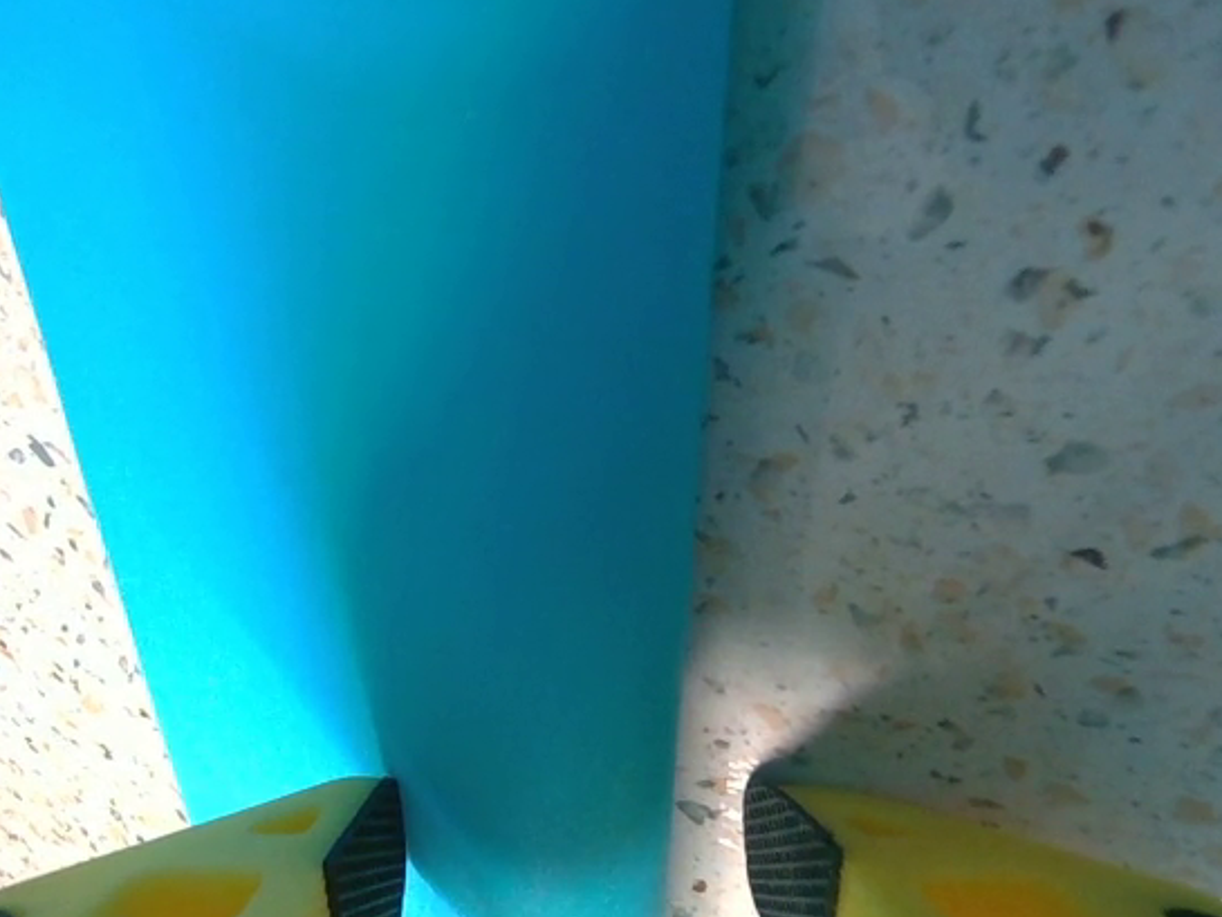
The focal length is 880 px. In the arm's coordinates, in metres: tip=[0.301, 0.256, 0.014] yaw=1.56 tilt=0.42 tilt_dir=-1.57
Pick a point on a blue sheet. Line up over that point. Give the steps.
Blue sheet: pixel (359, 214)
Going straight down, the gripper lands at: (598, 793)
Error right in the image ≈ -0.023 m
Error up in the image ≈ 0.060 m
Image right, in the arm's axes = (cos(yaw), sin(yaw)) = (cos(1.56), sin(1.56)) = (0.011, 1.000)
Image up, in the arm's axes = (-sin(yaw), cos(yaw)) = (-1.000, 0.011)
Move = error right * image right + error up * image up = -0.023 * (0.011, 1.000) + 0.060 * (-1.000, 0.011) = (-0.060, -0.022) m
Target = tip + move = (0.301, 0.256) + (-0.060, -0.022) = (0.241, 0.234) m
Length of the move = sqrt((-0.060)^2 + (-0.022)^2) = 0.064 m
Already lined up (within 0.02 m)? 0.064 >= 0.02, so no
